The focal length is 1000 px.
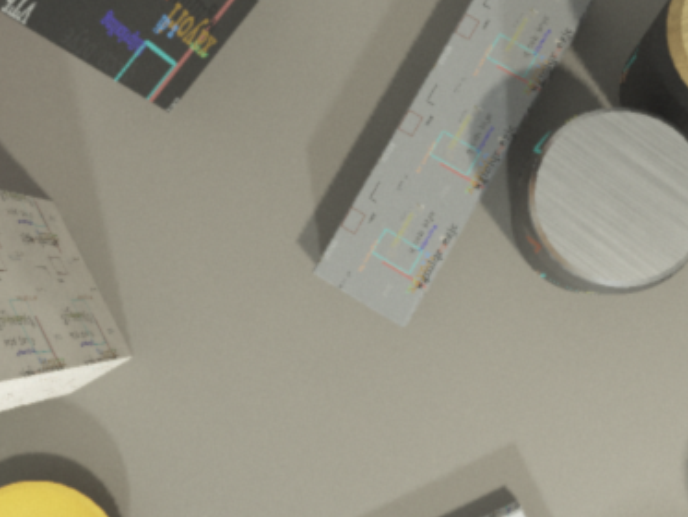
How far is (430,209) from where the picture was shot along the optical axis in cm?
43.8

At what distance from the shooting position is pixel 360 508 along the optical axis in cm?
47.3

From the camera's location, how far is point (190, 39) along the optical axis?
450 mm

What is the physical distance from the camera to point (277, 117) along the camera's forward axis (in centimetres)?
48.4

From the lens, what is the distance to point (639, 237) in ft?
1.185

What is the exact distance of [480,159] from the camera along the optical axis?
436 millimetres
